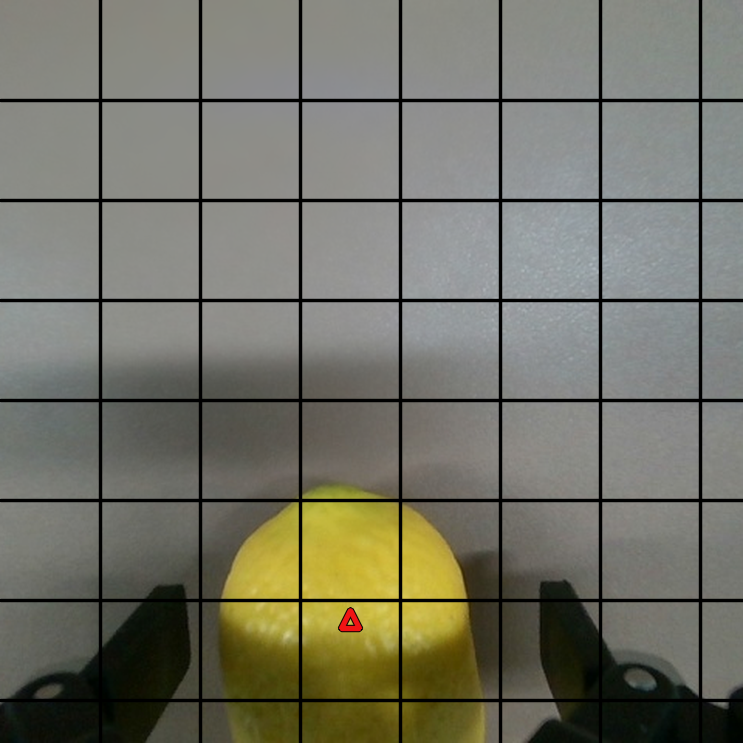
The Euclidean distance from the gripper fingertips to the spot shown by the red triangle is 4 centimetres.
